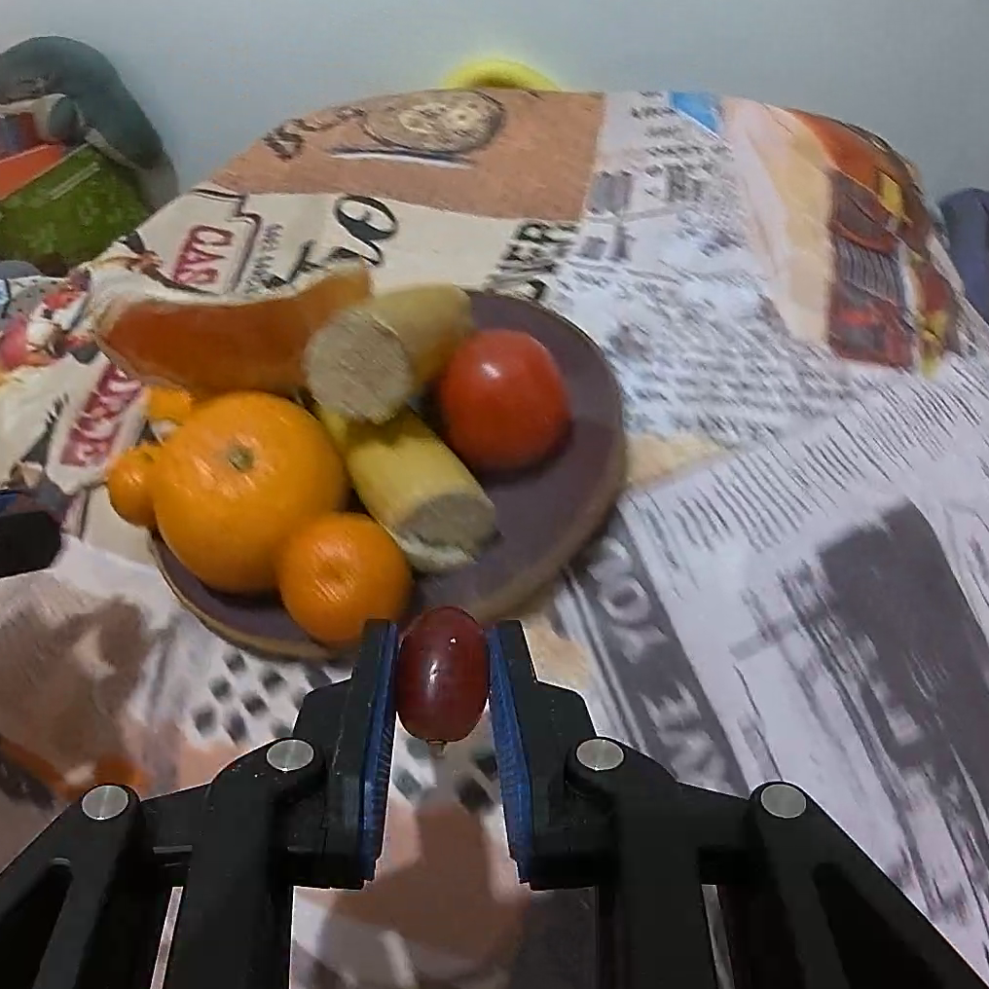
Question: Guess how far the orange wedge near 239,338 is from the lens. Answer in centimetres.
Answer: 19.0 centimetres

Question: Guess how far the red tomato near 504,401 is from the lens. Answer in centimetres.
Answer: 19.8 centimetres

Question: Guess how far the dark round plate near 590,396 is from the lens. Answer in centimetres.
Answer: 22.3 centimetres

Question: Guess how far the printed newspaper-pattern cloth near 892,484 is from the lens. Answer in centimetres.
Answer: 18.5 centimetres

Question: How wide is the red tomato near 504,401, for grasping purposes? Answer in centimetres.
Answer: 4.6 centimetres

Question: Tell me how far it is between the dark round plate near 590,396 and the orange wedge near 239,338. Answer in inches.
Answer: 5.1 inches

